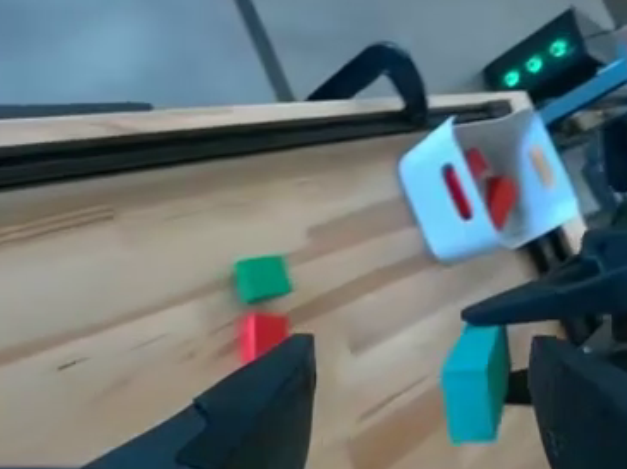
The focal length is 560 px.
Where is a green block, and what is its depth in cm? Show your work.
Pixel: (261, 270)
Opposite edges: (235, 284), (287, 272)
Size in pixels = sqrt((287 - 235)^2 + (284 - 272)^2) = 53 px
Actual size: about 3.9 cm
Distance from the camera = focal length * actual size / size in pixels = 560 * 3.9 / 53 = 41.2 cm
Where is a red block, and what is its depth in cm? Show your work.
Pixel: (502, 193)
Opposite edges: (502, 177), (502, 227)
Size in pixels = 227 - 177 = 50 px
Actual size: about 6.1 cm
Distance from the camera = focal length * actual size / size in pixels = 560 * 6.1 / 50 = 68.3 cm
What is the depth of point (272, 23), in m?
1.771
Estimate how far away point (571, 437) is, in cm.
9.0
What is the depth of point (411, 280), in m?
0.536
